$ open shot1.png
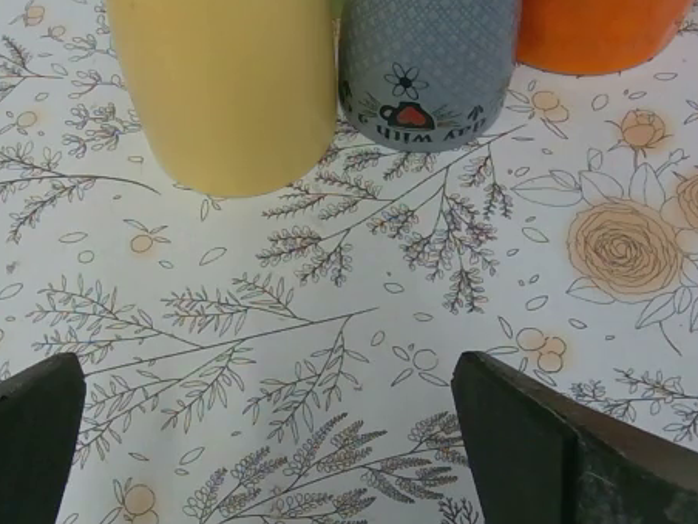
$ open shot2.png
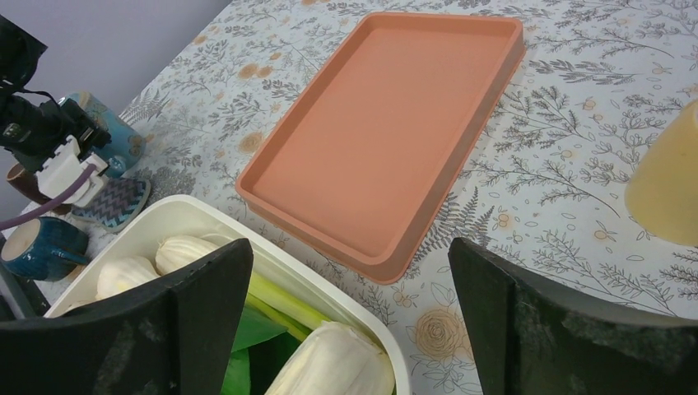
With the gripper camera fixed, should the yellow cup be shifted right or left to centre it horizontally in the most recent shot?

left

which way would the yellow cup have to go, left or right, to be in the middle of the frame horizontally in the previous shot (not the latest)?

right

